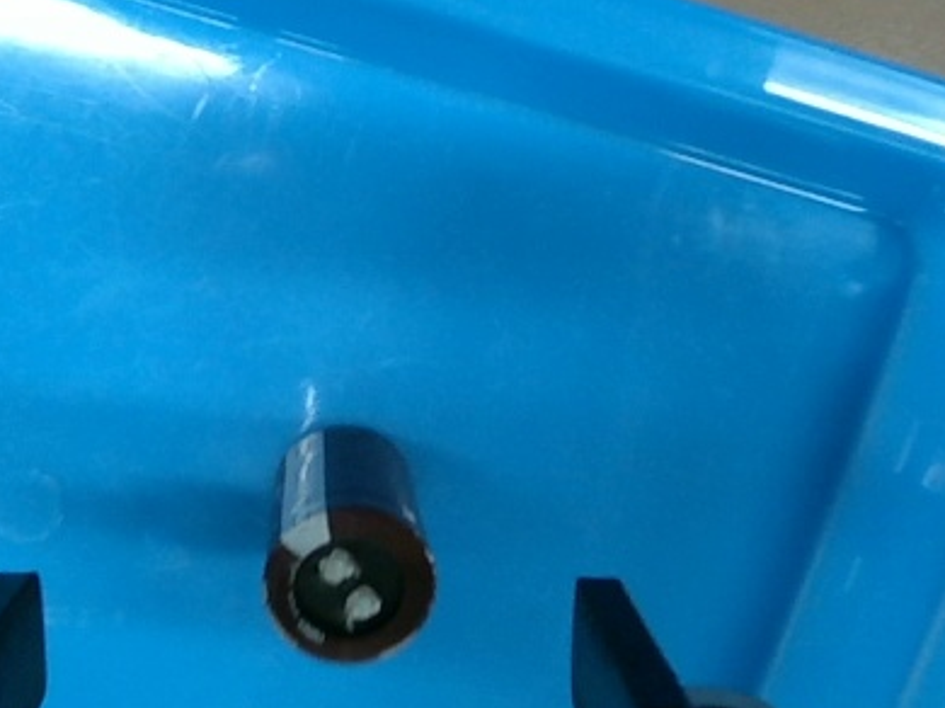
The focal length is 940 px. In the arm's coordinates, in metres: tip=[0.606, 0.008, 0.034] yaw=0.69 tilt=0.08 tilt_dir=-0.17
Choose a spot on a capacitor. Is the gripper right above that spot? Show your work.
Capacitor: pixel (354, 539)
Going straight down, the gripper lands at: (307, 634)
Gap right in the picture ≈ 0.008 m
Gap up in the picture ≈ 0.018 m
Picture right, in the arm's axes = (cos(yaw), sin(yaw)) = (cos(0.69), sin(0.69)) = (0.771, 0.637)
Picture up, in the arm's axes = (-sin(yaw), cos(yaw)) = (-0.637, 0.771)
Move = gap right · picture right + gap up · picture up = 0.008 · (0.771, 0.637) + 0.018 · (-0.637, 0.771) = (-0.005, 0.019) m
Target = tip + move = (0.606, 0.008) + (-0.005, 0.019) = (0.601, 0.027) m
Length of the move = √((-0.005)² + 0.019²) = 0.01965 m
Lined up (within 0.02 m)? 0.01965 < 0.02, so yes
